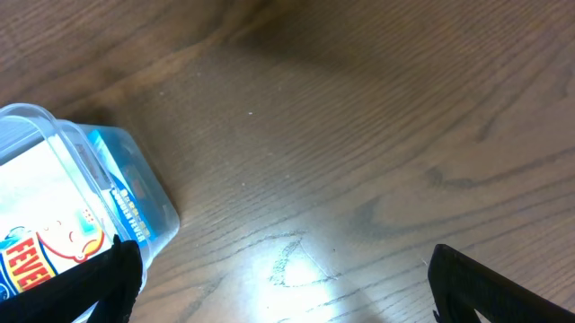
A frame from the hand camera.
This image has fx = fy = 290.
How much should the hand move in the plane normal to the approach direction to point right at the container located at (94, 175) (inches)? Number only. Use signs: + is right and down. [-5, 1]
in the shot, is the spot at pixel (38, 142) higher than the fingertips yes
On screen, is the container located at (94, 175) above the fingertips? yes
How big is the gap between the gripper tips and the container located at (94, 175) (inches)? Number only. 7
